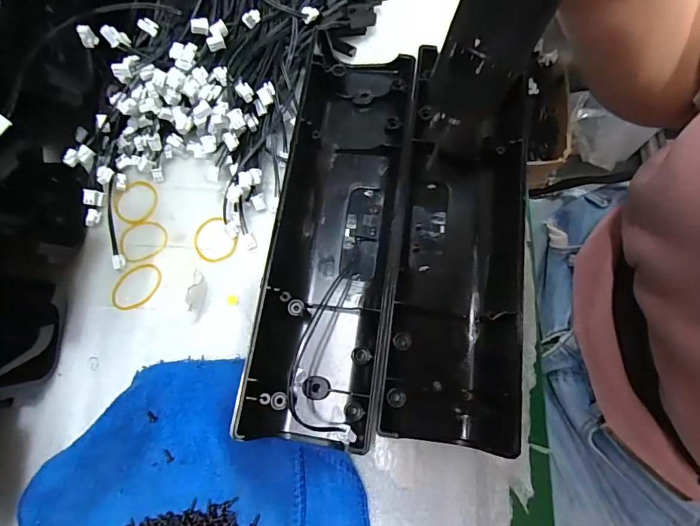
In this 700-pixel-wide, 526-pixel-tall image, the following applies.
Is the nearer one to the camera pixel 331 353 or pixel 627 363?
pixel 331 353

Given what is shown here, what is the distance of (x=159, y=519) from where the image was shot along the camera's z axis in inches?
8.76

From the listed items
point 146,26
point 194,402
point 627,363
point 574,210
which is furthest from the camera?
point 574,210

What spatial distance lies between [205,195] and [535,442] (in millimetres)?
254

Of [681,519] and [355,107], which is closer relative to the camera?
[355,107]

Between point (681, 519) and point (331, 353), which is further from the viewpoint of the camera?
point (681, 519)

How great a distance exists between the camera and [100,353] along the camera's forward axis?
257 mm

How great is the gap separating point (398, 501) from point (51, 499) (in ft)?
0.58

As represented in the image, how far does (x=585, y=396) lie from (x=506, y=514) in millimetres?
182

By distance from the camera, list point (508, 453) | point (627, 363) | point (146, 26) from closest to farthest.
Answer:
point (508, 453) → point (146, 26) → point (627, 363)

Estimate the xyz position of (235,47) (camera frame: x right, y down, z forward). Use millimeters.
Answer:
(-72, -134, 262)

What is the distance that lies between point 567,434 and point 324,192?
318mm

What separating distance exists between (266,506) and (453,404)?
0.379 ft

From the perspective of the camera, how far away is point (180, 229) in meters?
0.28

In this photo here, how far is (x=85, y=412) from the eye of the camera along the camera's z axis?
245 mm

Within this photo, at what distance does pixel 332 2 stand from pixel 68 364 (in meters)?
0.29

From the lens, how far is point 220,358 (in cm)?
24.9

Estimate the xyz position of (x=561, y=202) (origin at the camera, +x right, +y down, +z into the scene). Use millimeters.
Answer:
(233, -66, 466)

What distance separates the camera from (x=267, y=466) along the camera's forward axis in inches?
9.01

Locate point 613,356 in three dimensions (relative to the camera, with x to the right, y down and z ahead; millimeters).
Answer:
(212, 75, 340)

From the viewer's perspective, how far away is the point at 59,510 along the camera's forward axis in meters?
0.22

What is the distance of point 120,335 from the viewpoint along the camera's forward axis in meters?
0.26

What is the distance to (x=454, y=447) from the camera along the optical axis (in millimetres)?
225
